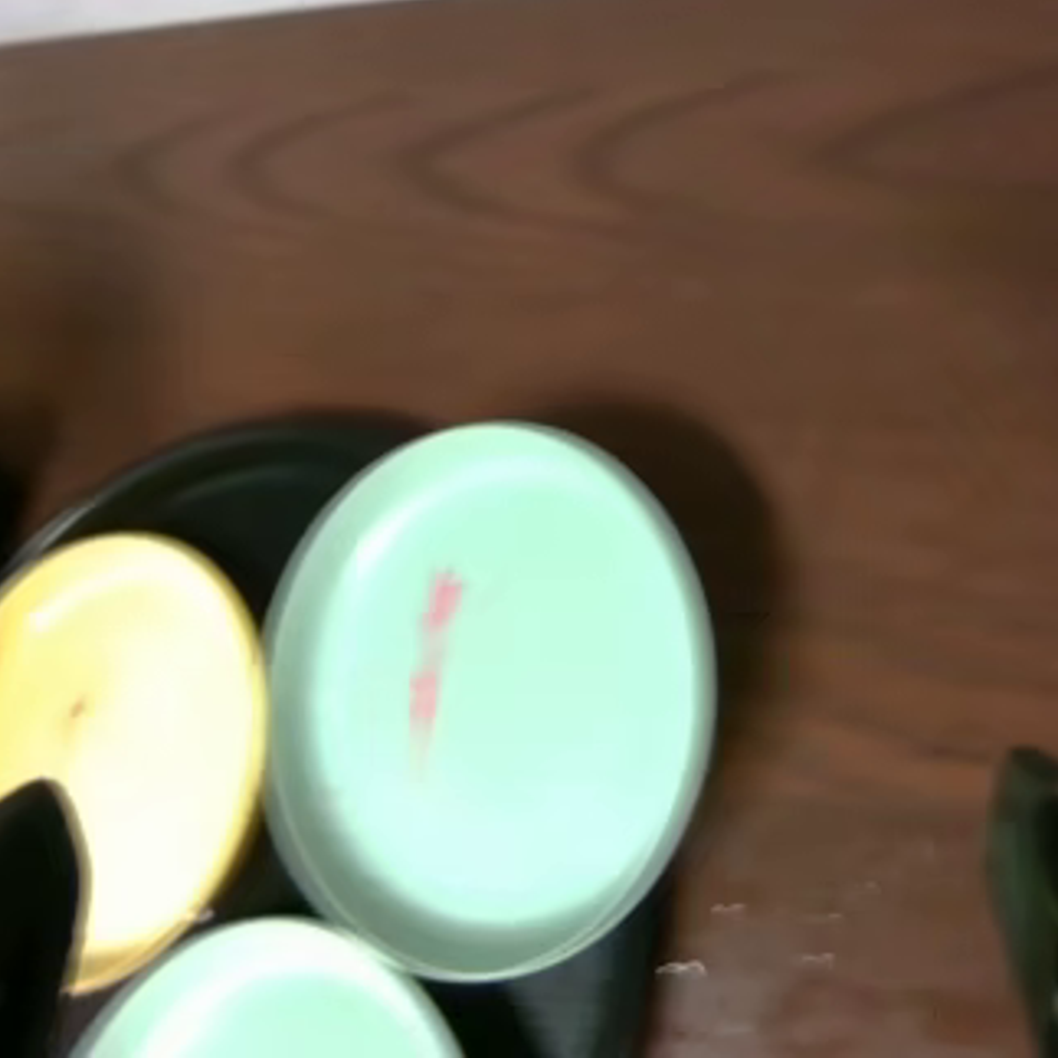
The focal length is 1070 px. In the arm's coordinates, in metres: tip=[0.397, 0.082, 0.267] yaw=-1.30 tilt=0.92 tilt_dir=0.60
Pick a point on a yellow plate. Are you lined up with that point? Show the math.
Yellow plate: pixel (103, 679)
Going straight down, the gripper lands at: (856, 922)
Gap right in the picture: about -0.310 m
Gap up in the picture: about 0.098 m
Picture right, in the arm's axes = (cos(yaw), sin(yaw)) = (cos(-1.30), sin(-1.30)) = (0.267, -0.964)
Picture up, in the arm's axes = (-sin(yaw), cos(yaw)) = (0.964, 0.267)
Move = gap right * picture right + gap up * picture up = -0.310 * (0.267, -0.964) + 0.098 * (0.964, 0.267) = (0.012, 0.325) m
New position = tip + move = (0.397, 0.082) + (0.012, 0.325) = (0.409, 0.407) m
Length of the move = sqrt(0.012^2 + 0.325^2) = 0.325 m
Lined up (within 0.02 m)? 0.325 >= 0.02, so no
